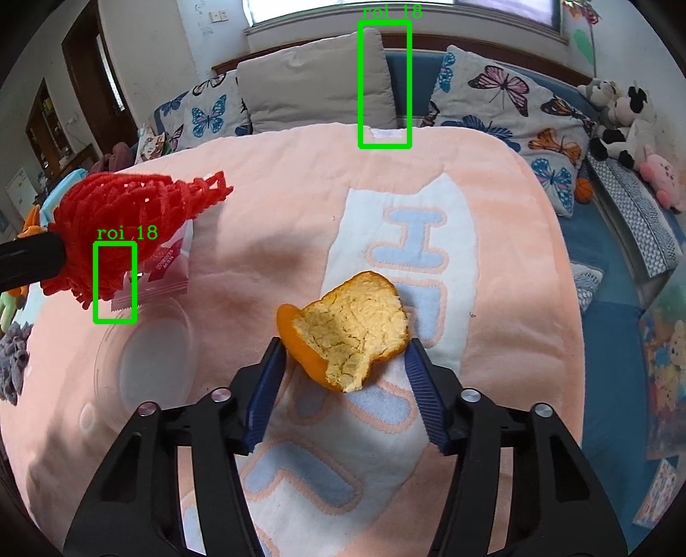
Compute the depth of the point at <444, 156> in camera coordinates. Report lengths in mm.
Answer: roughly 223mm
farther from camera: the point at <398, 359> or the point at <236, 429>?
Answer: the point at <398, 359>
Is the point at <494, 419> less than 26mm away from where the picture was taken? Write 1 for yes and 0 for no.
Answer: 0
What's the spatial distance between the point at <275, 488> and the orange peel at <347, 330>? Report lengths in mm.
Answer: roughly 83mm
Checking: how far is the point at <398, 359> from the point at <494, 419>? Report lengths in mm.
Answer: roughly 64mm
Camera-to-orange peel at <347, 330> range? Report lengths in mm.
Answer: roughly 115mm
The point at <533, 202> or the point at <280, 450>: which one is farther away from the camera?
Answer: the point at <533, 202>
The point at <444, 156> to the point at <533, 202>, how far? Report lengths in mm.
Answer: roughly 96mm
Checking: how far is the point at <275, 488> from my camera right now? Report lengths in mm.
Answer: roughly 87mm
